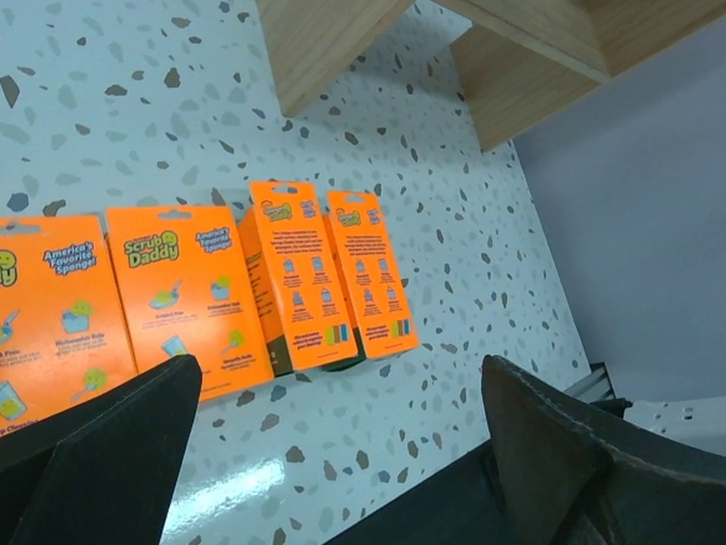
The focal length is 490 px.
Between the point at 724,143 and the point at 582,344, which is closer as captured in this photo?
the point at 724,143

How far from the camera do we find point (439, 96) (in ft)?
2.51

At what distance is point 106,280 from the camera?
33.2cm

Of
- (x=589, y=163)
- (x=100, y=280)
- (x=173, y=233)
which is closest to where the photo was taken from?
(x=100, y=280)

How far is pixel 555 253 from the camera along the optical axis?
88.9 centimetres

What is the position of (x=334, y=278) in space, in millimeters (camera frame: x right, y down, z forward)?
(-25, 5, 433)

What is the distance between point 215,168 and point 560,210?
641 millimetres

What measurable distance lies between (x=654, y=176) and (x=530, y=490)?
0.80 meters

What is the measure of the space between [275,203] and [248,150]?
0.371 ft

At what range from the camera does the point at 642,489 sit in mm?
64

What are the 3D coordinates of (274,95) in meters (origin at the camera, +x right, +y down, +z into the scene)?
(-0.098, -0.195, 0.541)

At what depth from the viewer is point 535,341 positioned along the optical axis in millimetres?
738

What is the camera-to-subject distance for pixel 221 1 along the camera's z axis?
0.53m

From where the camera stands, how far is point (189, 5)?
1.648ft

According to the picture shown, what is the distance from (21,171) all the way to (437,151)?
0.52 m

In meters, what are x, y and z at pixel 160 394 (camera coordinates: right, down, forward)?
(-0.050, 0.030, 0.118)

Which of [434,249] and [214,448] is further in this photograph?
[434,249]

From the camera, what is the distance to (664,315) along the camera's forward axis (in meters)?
0.77

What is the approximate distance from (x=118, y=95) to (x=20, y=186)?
120mm

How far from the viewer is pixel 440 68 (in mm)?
792

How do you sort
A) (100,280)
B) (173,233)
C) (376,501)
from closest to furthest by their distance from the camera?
(100,280), (173,233), (376,501)

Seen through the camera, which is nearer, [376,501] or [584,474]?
[584,474]

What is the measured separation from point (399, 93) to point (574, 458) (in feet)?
2.23
